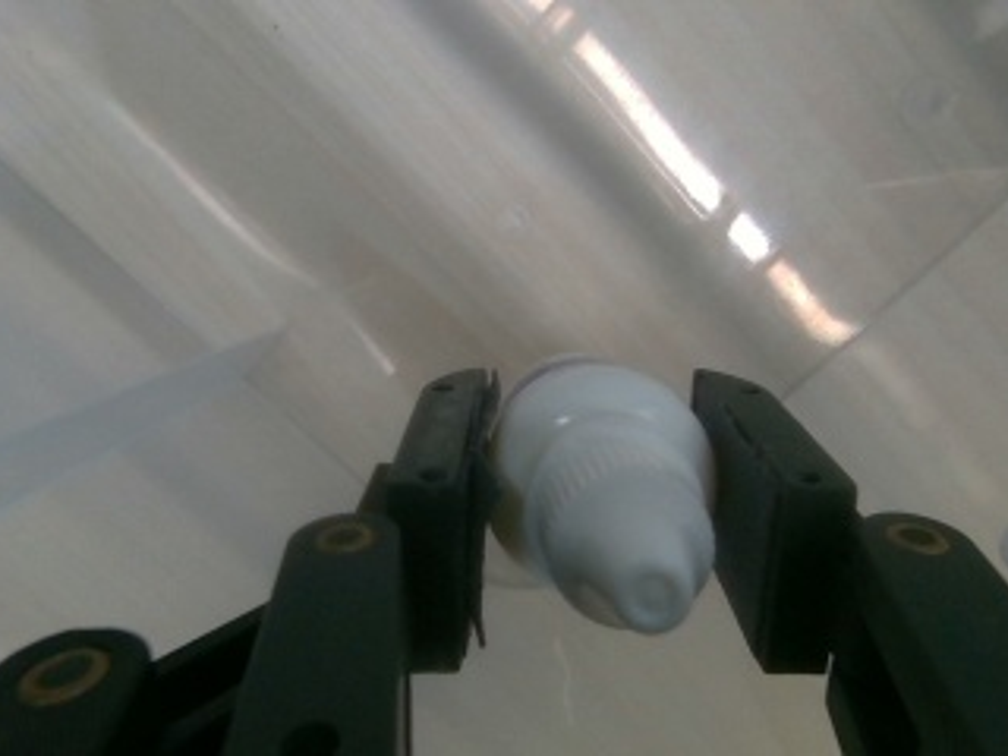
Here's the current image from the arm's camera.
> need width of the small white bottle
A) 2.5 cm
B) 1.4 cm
A
